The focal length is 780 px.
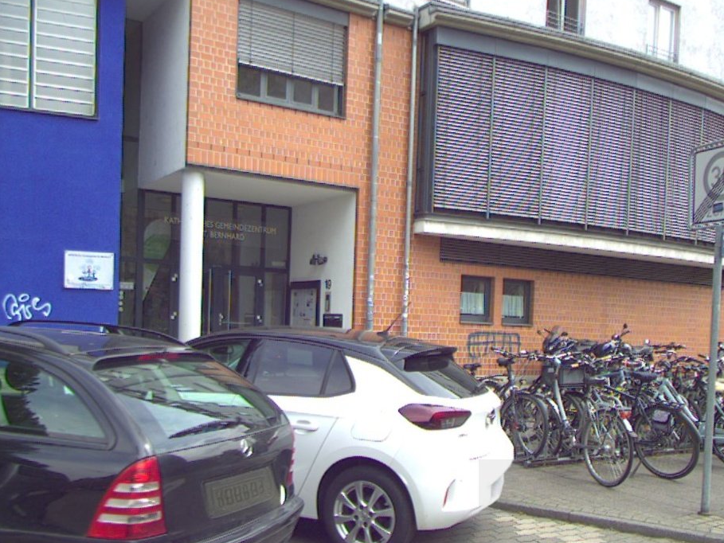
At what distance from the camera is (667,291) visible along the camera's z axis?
71.0ft

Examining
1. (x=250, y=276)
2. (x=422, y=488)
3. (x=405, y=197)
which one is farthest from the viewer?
(x=250, y=276)

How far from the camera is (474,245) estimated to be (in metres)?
17.8

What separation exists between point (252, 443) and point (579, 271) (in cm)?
1669

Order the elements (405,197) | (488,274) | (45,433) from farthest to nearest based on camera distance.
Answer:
1. (488,274)
2. (405,197)
3. (45,433)

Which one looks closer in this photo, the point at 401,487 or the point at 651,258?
the point at 401,487

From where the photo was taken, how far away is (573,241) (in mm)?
18605

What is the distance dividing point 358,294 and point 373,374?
35.4ft

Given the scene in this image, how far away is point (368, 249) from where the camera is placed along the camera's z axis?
16035mm

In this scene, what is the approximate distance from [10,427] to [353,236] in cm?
1264

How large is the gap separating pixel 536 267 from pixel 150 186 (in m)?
9.01

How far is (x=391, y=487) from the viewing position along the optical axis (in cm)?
489

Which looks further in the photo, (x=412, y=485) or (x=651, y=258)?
(x=651, y=258)

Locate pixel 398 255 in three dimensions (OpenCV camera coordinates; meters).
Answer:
(0.75, -0.29, 16.50)

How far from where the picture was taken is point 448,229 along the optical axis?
17120 mm

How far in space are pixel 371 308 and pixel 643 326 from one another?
8763 millimetres

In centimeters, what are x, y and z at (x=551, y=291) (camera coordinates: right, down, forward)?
(452, 50, 1911)

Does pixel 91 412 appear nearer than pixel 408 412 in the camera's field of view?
Yes

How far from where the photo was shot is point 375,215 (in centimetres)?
1617

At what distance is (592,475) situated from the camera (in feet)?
24.4

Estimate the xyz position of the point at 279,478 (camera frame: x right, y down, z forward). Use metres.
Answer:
(-0.49, 1.19, 4.59)

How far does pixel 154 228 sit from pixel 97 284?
343 cm

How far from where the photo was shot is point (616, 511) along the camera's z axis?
6.18 metres
